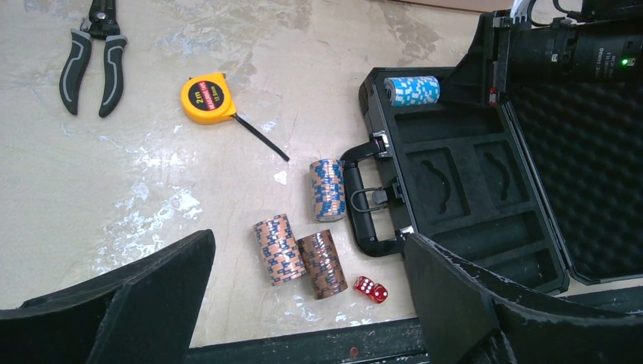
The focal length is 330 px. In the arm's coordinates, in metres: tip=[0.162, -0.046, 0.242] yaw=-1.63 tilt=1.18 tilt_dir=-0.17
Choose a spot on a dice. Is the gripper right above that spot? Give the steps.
Dice: pixel (365, 286)
Spot straight below the gripper: (259, 270)
Offset right in the picture: about 0.120 m
Offset up in the picture: about -0.016 m
Picture right, in the arm's axes = (cos(yaw), sin(yaw)) = (cos(-1.63), sin(-1.63)) = (-0.059, -0.998)
Picture up, in the arm's axes = (-sin(yaw), cos(yaw)) = (0.998, -0.059)
Move = offset right * picture right + offset up * picture up = 0.120 * (-0.059, -0.998) + (-0.016) * (0.998, -0.059) = (-0.023, -0.119) m
Target = tip + move = (0.162, -0.046) + (-0.023, -0.119) = (0.139, -0.165) m
Distance to move = sqrt((-0.023)^2 + (-0.119)^2) = 0.121 m
Lined up (within 0.02 m)? 0.121 >= 0.02, so no
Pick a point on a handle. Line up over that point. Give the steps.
Handle: pixel (76, 62)
Spot straight below the gripper: (259, 270)
Offset right in the picture: about -0.218 m
Offset up in the picture: about 0.217 m
Picture right, in the arm's axes = (cos(yaw), sin(yaw)) = (cos(-1.63), sin(-1.63)) = (-0.059, -0.998)
Picture up, in the arm's axes = (-sin(yaw), cos(yaw)) = (0.998, -0.059)
Move = offset right * picture right + offset up * picture up = -0.218 * (-0.059, -0.998) + 0.217 * (0.998, -0.059) = (0.229, 0.205) m
Target = tip + move = (0.162, -0.046) + (0.229, 0.205) = (0.391, 0.159) m
Distance to move = sqrt(0.229^2 + 0.205^2) = 0.307 m
Lined up already (within 0.02 m)? 0.307 >= 0.02, so no
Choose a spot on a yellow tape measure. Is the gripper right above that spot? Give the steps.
Yellow tape measure: pixel (206, 98)
Spot straight below the gripper: (259, 270)
Offset right in the picture: about -0.077 m
Offset up in the picture: about 0.192 m
Picture right, in the arm's axes = (cos(yaw), sin(yaw)) = (cos(-1.63), sin(-1.63)) = (-0.059, -0.998)
Picture up, in the arm's axes = (-sin(yaw), cos(yaw)) = (0.998, -0.059)
Move = offset right * picture right + offset up * picture up = -0.077 * (-0.059, -0.998) + 0.192 * (0.998, -0.059) = (0.196, 0.066) m
Target = tip + move = (0.162, -0.046) + (0.196, 0.066) = (0.358, 0.020) m
Distance to move = sqrt(0.196^2 + 0.066^2) = 0.207 m
Lined up (within 0.02 m)? 0.207 >= 0.02, so no
